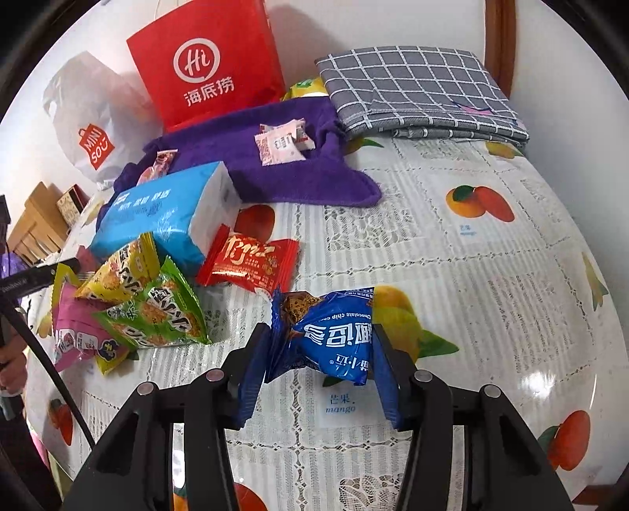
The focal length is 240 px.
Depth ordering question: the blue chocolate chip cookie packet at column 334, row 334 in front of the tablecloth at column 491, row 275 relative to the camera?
yes
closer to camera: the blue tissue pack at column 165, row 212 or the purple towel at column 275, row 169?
the blue tissue pack
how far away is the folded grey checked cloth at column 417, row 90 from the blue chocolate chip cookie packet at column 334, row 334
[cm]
around 38.7 cm
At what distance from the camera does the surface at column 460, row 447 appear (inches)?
around 3.8 in
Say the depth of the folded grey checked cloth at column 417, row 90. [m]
around 0.284 m
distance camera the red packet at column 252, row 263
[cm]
around 16.5 cm
